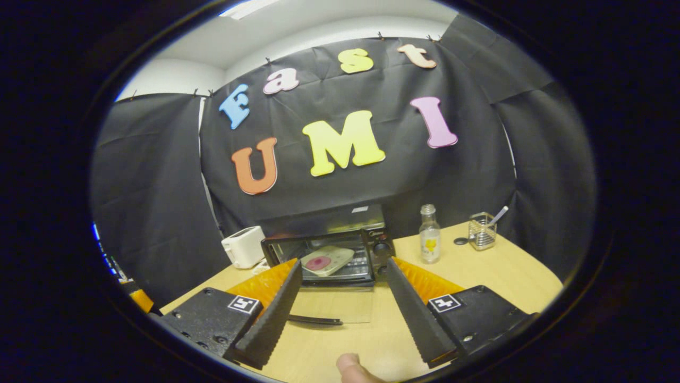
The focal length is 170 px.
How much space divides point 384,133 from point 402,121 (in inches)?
4.62

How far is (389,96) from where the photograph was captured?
0.70 metres

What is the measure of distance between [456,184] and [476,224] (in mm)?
350

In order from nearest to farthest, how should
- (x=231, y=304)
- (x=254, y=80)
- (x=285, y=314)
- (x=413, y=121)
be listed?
(x=231, y=304), (x=285, y=314), (x=413, y=121), (x=254, y=80)

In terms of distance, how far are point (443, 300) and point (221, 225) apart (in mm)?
1290

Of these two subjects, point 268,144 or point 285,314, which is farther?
point 268,144

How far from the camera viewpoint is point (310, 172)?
0.82 metres

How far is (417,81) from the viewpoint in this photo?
0.65 metres

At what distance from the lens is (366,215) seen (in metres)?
0.49

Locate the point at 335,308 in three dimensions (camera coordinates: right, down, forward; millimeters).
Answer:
(-15, 317, 334)

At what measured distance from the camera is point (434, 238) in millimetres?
413

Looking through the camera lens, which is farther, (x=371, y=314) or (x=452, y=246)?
(x=452, y=246)

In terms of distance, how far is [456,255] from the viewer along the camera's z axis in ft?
1.36

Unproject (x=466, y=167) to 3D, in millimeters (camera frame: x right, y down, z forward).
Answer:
(610, -150, 661)

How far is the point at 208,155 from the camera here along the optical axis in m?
0.90

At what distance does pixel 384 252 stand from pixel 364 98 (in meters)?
0.80

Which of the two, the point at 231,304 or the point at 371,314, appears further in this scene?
the point at 371,314

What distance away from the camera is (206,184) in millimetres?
926

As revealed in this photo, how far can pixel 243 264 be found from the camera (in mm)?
644

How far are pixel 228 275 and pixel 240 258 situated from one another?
139 mm

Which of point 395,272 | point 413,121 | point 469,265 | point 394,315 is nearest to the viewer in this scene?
point 395,272

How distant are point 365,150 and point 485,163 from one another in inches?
25.10

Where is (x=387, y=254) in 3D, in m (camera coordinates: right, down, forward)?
(0.108, 0.157, 0.367)
